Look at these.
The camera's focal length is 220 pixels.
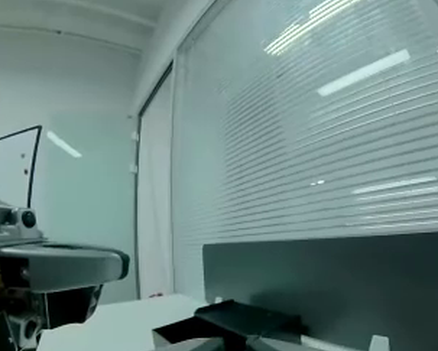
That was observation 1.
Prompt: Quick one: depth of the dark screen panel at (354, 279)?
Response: 33.9 cm

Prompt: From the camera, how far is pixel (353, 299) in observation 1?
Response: 32.9 cm

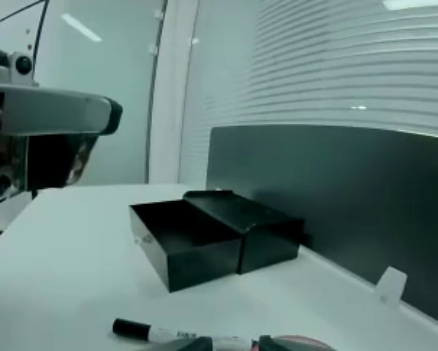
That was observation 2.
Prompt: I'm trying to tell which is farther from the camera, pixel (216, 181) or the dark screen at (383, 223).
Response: pixel (216, 181)

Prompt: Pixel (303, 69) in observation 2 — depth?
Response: 47.9 cm

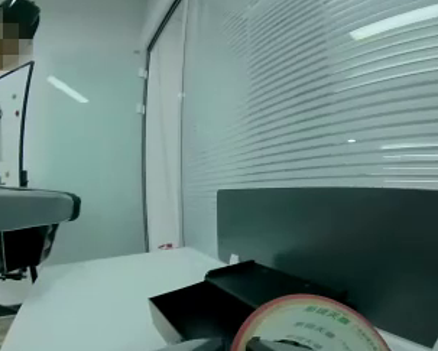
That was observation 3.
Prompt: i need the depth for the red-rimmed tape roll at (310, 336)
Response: 9.8 cm

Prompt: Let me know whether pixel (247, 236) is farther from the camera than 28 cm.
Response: yes

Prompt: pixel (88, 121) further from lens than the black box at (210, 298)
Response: yes

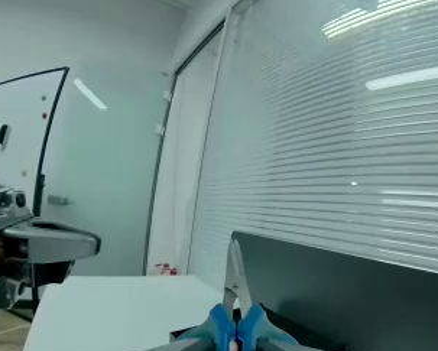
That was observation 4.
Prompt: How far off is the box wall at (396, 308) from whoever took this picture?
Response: 25.8 cm

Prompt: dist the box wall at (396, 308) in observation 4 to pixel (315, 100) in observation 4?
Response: 57.0 cm

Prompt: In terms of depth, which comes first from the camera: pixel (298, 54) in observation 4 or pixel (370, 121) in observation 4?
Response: pixel (370, 121) in observation 4

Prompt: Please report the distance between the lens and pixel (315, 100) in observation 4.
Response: 61.2 cm

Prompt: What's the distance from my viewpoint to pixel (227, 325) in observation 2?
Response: 19.9 cm

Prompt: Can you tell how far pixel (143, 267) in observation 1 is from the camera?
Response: 179.6 cm

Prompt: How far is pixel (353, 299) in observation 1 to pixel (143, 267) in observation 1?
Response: 184.2 cm

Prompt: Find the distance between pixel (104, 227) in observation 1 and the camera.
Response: 180.0 cm

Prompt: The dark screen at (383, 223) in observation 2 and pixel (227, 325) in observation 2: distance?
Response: 26.3 cm

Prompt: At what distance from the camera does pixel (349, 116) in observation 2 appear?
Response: 37.3 cm

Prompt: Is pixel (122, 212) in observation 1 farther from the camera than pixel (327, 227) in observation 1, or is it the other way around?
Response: pixel (122, 212) in observation 1

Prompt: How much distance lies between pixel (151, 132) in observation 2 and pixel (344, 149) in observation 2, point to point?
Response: 176.3 cm

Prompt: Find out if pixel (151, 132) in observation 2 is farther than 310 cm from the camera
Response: no

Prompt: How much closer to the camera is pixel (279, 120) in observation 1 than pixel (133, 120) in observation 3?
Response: 121.1 cm

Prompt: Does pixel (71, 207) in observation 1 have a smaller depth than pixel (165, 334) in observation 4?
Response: no

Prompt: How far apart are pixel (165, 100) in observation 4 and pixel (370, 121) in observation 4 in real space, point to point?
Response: 188.3 cm

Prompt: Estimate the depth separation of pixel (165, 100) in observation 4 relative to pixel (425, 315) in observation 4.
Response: 182.5 cm

